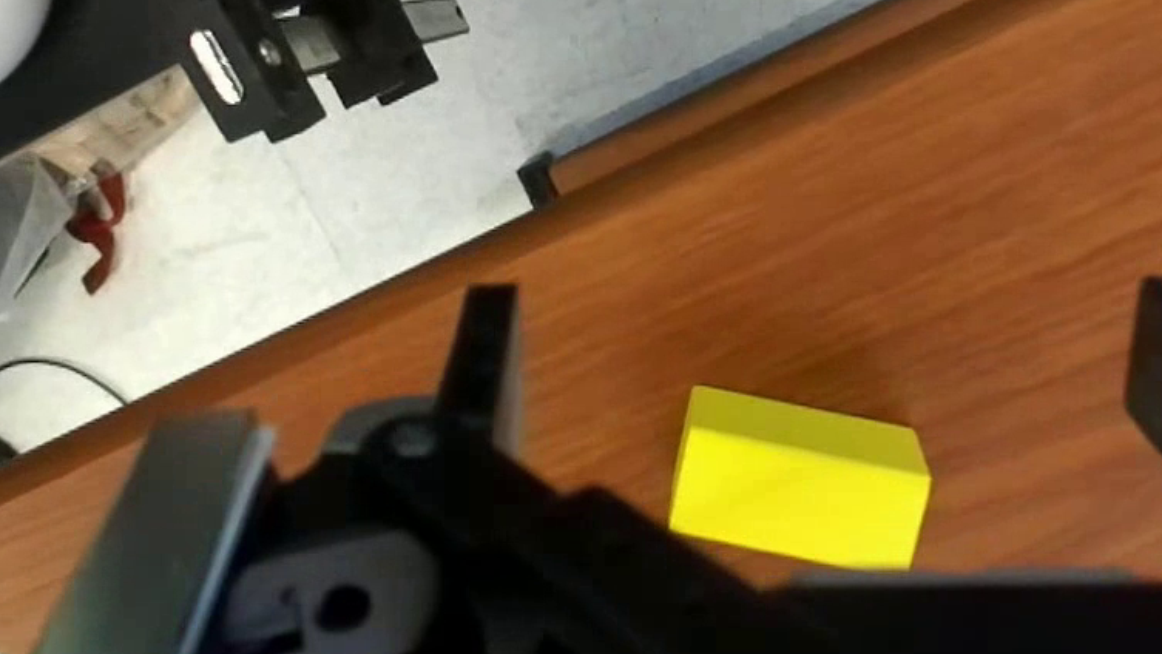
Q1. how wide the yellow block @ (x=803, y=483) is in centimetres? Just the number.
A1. 3.9

